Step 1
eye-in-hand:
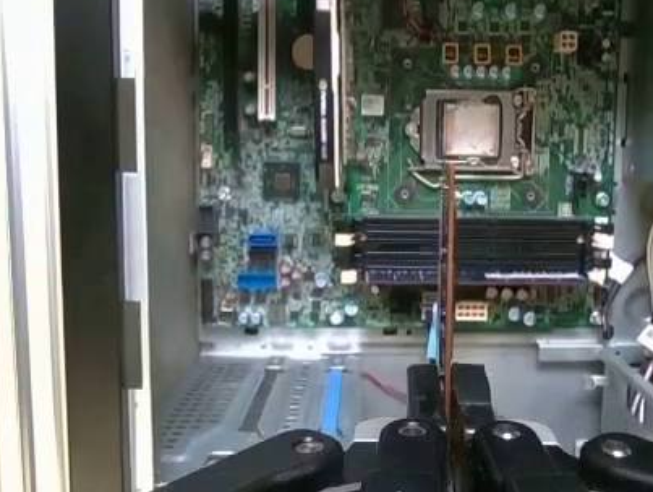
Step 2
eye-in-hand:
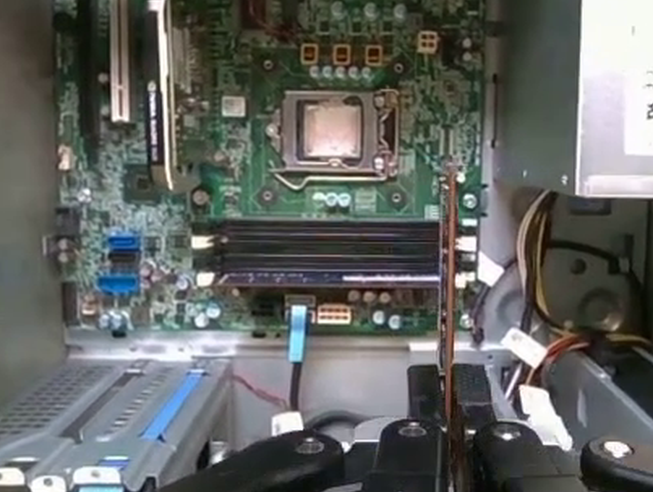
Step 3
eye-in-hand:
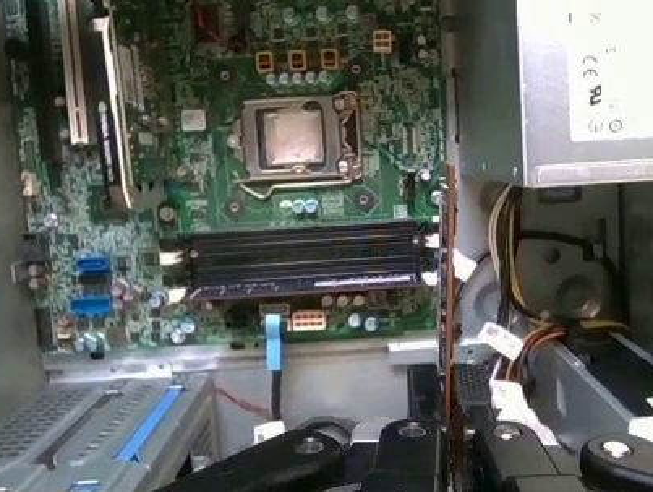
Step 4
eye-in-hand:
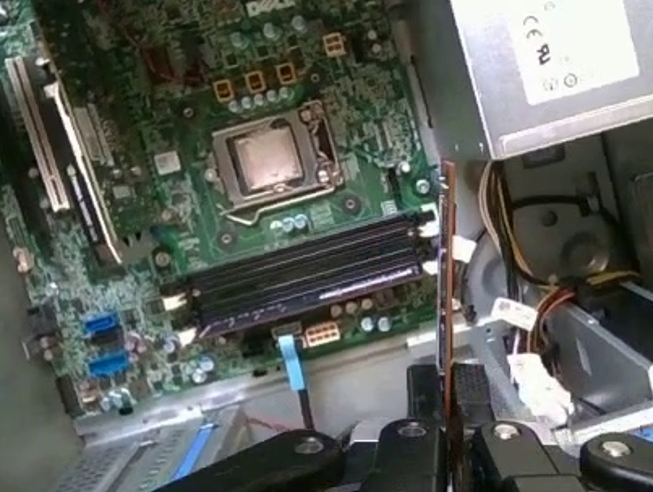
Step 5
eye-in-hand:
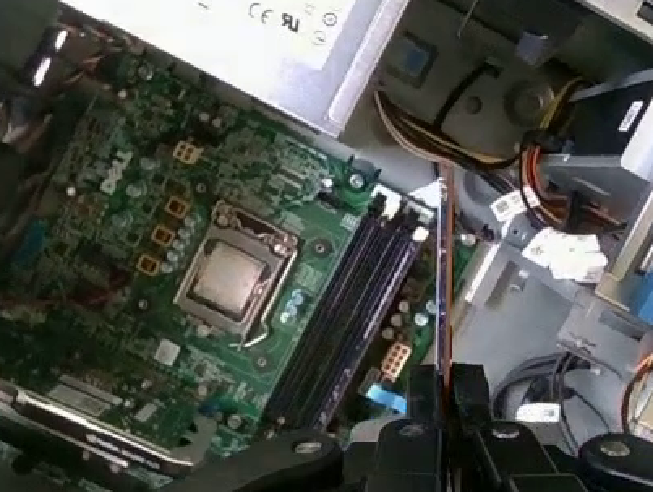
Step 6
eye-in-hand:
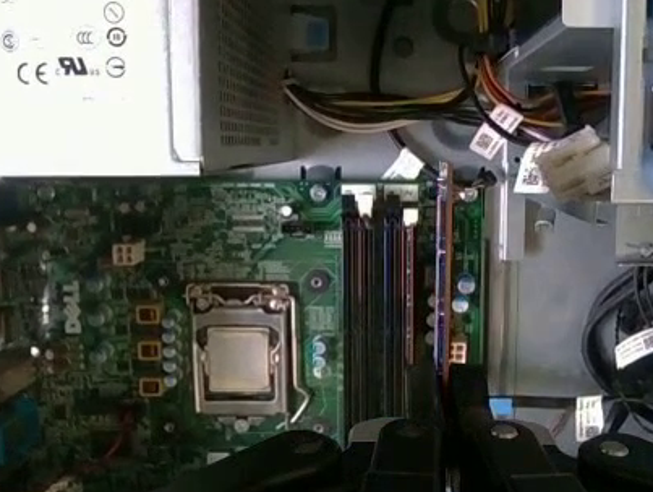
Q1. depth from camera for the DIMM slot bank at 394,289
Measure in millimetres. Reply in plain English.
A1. Looking through the camera, the DIMM slot bank at 394,289 is about 305 mm away.

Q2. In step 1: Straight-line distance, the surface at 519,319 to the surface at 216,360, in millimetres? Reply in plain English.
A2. The surface at 519,319 and the surface at 216,360 sit about 183 mm from each other.

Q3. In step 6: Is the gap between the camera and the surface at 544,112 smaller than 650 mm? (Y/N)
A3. Y

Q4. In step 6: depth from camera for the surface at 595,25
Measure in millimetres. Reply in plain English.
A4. The z-distance from the camera to the surface at 595,25 is 151 mm.

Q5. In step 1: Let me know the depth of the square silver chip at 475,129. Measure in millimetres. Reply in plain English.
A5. The square silver chip at 475,129 has a depth from the camera of 361 mm.

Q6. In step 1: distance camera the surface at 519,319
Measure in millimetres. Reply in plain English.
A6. The surface at 519,319 appears at a camera distance of 380 mm.

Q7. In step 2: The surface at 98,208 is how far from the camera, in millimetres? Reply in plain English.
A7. The surface at 98,208 lies at roughly 385 mm from the camera.

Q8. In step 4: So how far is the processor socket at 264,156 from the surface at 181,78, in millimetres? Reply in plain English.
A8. Going straight from the processor socket at 264,156 to the surface at 181,78 covers 64 mm.

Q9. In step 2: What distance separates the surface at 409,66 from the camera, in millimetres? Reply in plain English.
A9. The distance from the camera to the surface at 409,66 is 363 mm.

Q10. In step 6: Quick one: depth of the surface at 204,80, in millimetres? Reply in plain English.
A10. The camera sees the surface at 204,80 at a depth of 170 mm.

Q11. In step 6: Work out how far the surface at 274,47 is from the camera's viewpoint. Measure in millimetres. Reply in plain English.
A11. The surface at 274,47 has a depth from the camera of 271 mm.

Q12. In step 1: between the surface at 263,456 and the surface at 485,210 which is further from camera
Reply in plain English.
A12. Of the surface at 263,456 and the surface at 485,210, the one farther from the camera is the surface at 485,210.

